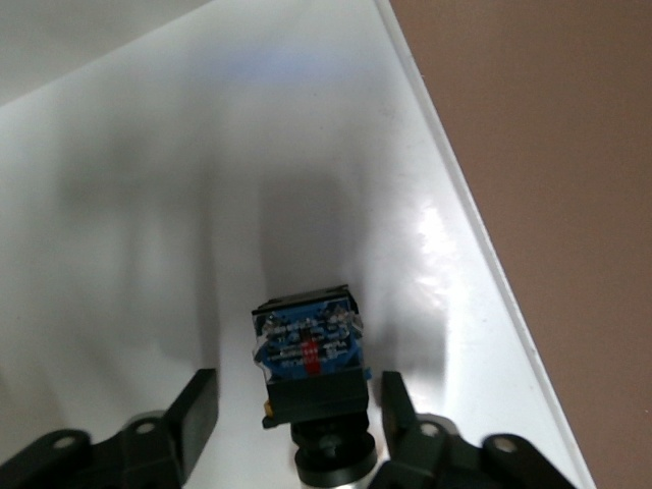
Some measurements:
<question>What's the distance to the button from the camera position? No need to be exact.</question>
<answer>about 13 centimetres</answer>
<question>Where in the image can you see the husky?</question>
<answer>I'd need a view that shows the husky, and this one doesn't.</answer>
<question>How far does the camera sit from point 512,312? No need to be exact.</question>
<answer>about 16 centimetres</answer>
